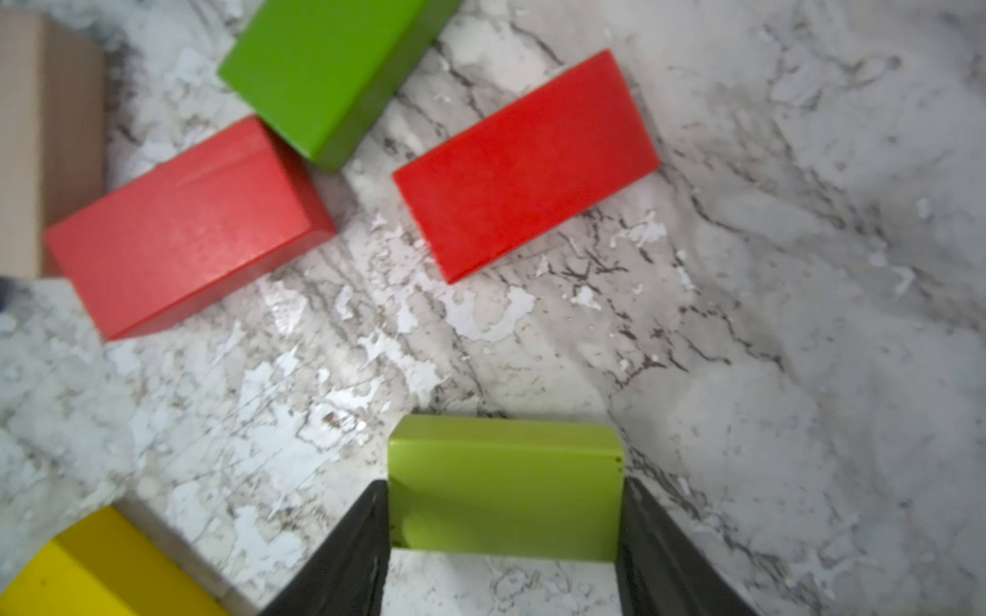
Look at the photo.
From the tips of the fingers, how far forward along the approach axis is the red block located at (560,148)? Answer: 0.030 m ahead.
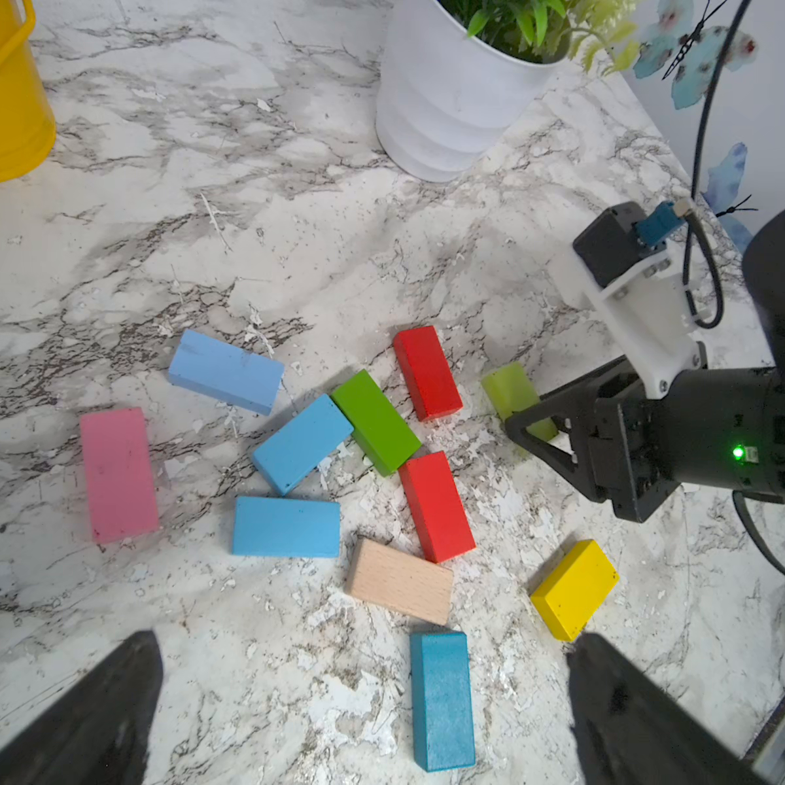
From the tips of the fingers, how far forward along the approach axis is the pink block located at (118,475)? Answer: 0.117 m ahead.
